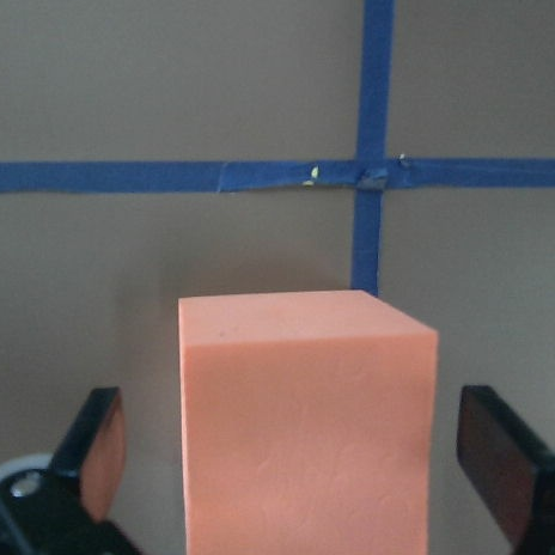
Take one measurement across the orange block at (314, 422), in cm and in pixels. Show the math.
Physical size: about 6.0 cm
Opposite edges: (182, 422), (431, 422)
Apparent size = 431 - 182 = 249 px
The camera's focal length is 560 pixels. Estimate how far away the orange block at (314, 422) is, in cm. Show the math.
Depth = focal length * physical size / apparent size = 560 * 6.0 / 249 = 13.5 cm
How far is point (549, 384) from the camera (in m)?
0.206
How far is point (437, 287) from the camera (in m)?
0.196
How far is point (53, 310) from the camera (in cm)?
18.2
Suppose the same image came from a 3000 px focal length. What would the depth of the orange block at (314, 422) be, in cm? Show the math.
Depth = focal length * physical size / apparent size = 3000 * 6.0 / 249 = 72.3 cm
